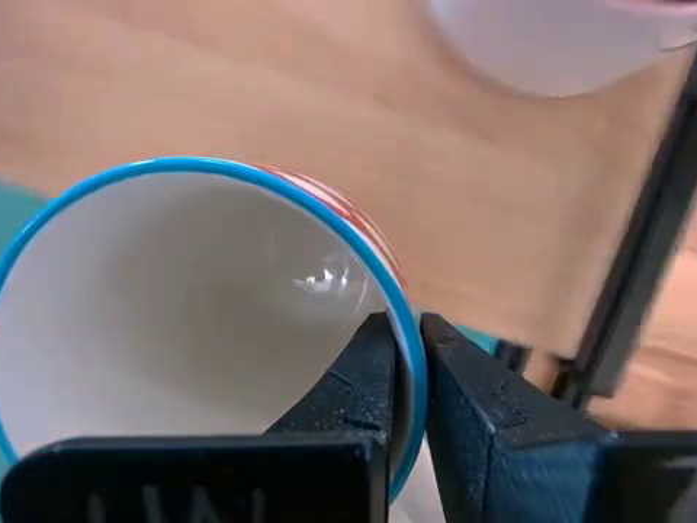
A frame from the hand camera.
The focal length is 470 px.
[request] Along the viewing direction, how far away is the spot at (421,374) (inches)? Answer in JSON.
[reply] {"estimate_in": 3.4}
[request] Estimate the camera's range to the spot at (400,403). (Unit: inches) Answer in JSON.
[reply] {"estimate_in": 3.4}
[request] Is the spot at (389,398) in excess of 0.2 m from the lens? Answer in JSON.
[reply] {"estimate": false}
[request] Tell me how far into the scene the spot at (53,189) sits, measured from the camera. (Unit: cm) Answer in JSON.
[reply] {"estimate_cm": 20.4}
